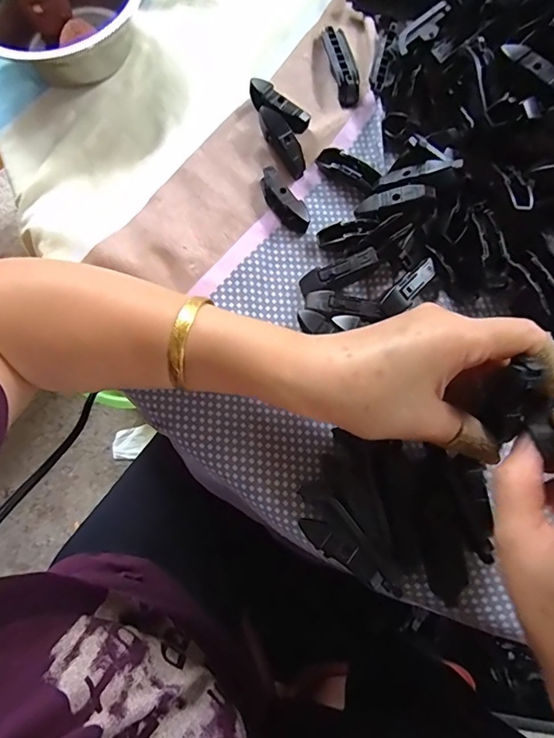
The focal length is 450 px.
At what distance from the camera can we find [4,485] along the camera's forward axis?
1.042 metres

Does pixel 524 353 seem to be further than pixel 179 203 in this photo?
No

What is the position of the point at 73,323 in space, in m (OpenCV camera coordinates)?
(-0.107, -0.024, 0.234)

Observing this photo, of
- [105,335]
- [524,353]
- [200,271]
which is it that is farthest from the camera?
[200,271]

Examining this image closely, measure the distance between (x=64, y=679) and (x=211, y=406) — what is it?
157 mm

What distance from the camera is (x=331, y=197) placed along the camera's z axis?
0.323 m

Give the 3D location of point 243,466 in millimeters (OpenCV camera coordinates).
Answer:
(-20, 59, 268)

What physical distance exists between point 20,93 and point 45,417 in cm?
88.4

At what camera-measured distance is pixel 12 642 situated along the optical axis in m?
0.220

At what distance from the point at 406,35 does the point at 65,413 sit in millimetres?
1046

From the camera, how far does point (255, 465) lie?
268mm

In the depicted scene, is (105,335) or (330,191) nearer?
(105,335)

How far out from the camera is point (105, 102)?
352 mm

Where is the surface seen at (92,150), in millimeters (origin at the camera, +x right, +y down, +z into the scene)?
(-141, -167, 339)

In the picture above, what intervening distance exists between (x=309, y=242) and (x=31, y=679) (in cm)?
29.3

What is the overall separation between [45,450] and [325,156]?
1.028 meters

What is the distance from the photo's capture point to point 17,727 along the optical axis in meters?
0.194

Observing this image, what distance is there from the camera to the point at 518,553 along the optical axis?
0.610 feet

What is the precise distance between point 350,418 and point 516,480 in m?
0.078

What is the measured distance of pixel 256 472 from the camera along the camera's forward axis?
0.267 metres

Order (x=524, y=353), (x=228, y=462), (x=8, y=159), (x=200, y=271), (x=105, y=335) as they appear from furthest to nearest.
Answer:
(x=8, y=159), (x=200, y=271), (x=228, y=462), (x=105, y=335), (x=524, y=353)

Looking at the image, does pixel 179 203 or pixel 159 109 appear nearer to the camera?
pixel 179 203

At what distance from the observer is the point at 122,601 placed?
0.365 metres
